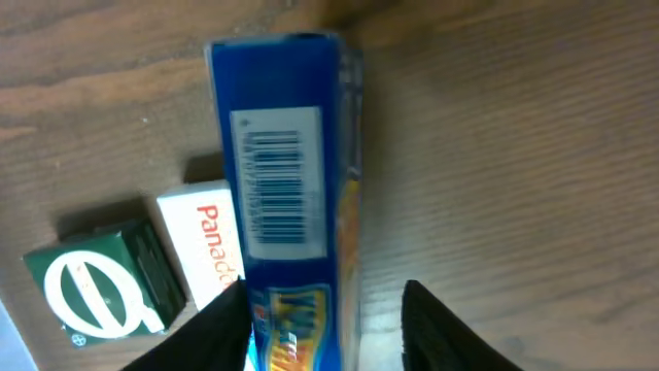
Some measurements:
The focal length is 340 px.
Estimate depth: pixel [42, 48].

Close to 6.6 inches.

Depth to pixel [174, 167], please.

The depth is 7.2 inches.

I'd like to know the distance between pixel [630, 285] and pixel [174, 167].

~10.4 inches

What's the distance to pixel [434, 77] from the camera position?

Looks like 6.3 inches.

From this vantage point, how far off is pixel [375, 98]?

The depth is 6.5 inches.

How far does the camera sit from pixel [377, 55]?

About 6.2 inches from the camera.

How far away does pixel [630, 285] sit from the point where this was shot?

7.4 inches, roughly.

